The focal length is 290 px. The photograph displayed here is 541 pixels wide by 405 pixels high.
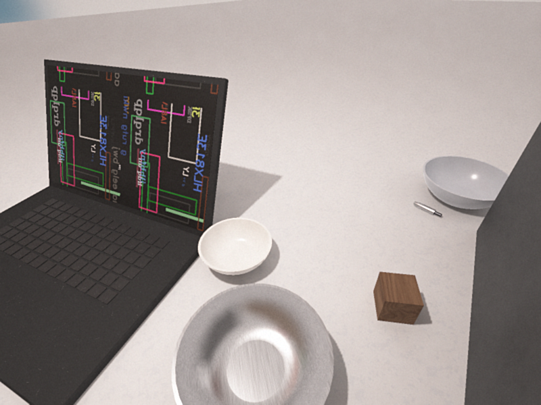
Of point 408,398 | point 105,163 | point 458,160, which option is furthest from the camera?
point 458,160

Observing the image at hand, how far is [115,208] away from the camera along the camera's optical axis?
0.477 m

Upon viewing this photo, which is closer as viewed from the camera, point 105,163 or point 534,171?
point 534,171

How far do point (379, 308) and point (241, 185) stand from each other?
322 millimetres

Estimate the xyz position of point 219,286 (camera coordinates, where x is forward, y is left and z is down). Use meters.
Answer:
(0.366, 0.065, 0.108)

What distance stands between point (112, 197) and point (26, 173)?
0.912 ft

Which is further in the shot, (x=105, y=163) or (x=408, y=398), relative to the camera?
(x=105, y=163)

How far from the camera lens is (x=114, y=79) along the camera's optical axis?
0.430m

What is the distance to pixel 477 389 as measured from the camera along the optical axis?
24.3cm

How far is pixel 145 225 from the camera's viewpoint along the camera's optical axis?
17.41 inches

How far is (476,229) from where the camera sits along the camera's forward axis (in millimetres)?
433

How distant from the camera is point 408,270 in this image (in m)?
0.377

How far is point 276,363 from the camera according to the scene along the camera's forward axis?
11.31 inches

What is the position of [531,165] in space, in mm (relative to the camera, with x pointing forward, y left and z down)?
(304, -277, -39)

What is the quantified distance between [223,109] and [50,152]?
1.221 feet

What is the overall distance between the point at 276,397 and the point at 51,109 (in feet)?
1.866

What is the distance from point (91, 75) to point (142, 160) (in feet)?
0.521

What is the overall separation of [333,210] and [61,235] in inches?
16.67

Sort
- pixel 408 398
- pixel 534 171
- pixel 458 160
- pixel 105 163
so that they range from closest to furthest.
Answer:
pixel 408 398, pixel 534 171, pixel 105 163, pixel 458 160

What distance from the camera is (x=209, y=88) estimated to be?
370 millimetres

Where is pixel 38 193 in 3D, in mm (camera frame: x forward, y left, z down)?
(519, 420, -17)

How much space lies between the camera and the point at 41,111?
2.918 ft

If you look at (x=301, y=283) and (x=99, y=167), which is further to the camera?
(x=99, y=167)
